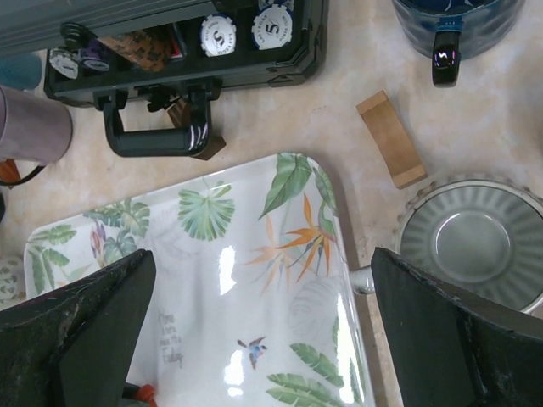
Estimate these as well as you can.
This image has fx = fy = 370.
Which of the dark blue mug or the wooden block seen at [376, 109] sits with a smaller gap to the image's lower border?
The wooden block
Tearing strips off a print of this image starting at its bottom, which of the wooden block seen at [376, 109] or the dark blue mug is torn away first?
The wooden block
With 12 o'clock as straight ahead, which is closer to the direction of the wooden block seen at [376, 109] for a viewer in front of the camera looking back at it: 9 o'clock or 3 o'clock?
9 o'clock
